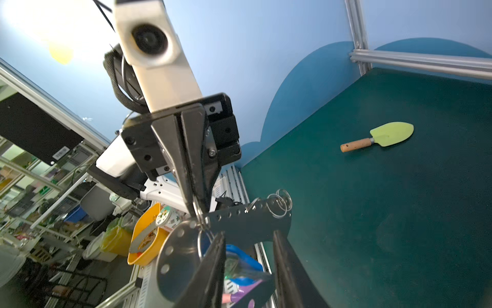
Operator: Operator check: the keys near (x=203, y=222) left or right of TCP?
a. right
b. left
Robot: b
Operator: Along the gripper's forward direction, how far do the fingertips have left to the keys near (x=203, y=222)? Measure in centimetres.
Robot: 1.2 cm.
